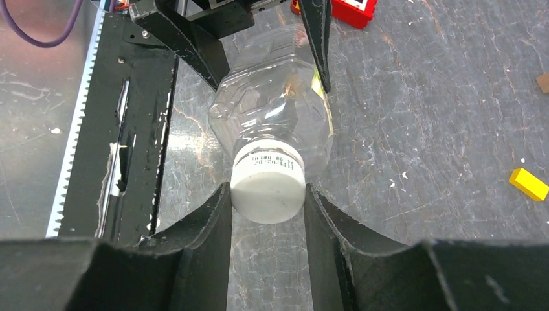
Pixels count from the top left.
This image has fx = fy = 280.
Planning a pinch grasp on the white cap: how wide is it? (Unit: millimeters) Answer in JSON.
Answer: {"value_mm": 36}
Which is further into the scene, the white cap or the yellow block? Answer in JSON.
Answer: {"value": "yellow block"}
